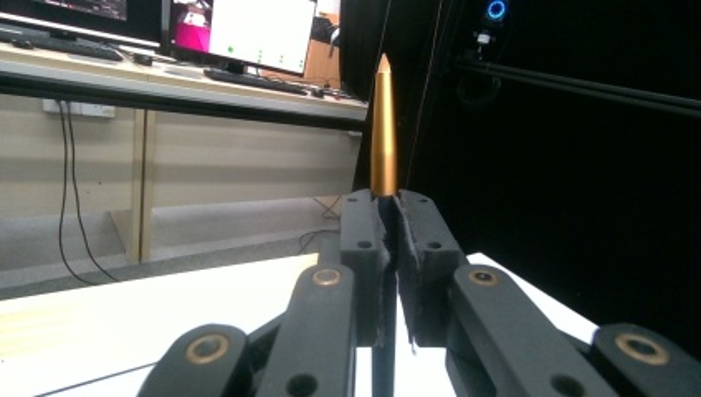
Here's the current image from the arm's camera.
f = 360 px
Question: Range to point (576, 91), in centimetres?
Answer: 107.6 cm

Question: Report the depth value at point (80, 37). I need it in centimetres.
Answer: 130.7 cm

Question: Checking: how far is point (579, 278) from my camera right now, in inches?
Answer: 42.6 in

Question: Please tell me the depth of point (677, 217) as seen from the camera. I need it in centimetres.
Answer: 90.5 cm

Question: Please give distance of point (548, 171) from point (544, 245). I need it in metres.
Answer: 0.243 m

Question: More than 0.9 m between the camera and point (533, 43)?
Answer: yep

